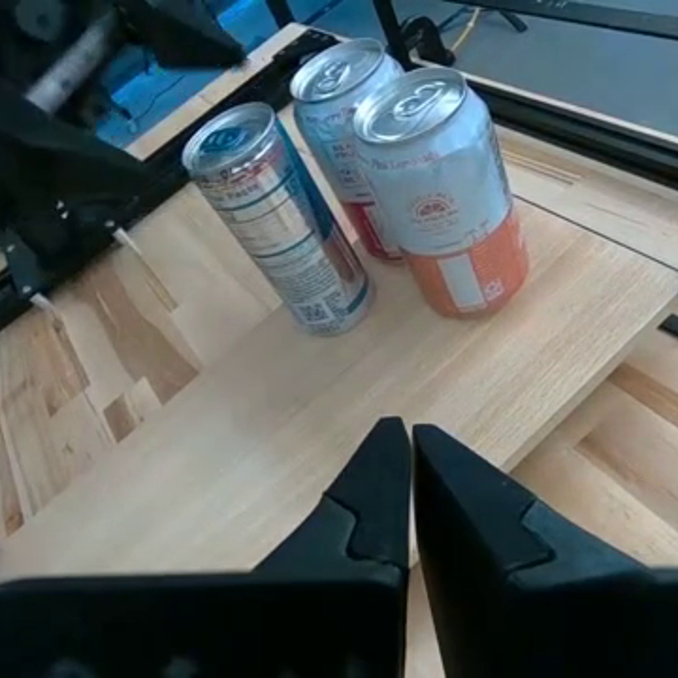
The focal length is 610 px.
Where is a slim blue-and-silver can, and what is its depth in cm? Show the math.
Pixel: (279, 219)
Edges: (217, 117), (340, 333)
Span in the image = √((340 - 217)² + (333 - 117)²) = 249 px
True span ≈ 14.2 cm
Distance from the camera = focal length × true span / span in the image = 610 × 14.2 / 249 = 34.8 cm
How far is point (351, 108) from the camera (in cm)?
30.8
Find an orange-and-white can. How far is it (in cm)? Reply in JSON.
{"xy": [445, 189], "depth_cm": 27.3}
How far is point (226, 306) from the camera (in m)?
0.517
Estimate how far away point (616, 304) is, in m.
0.317
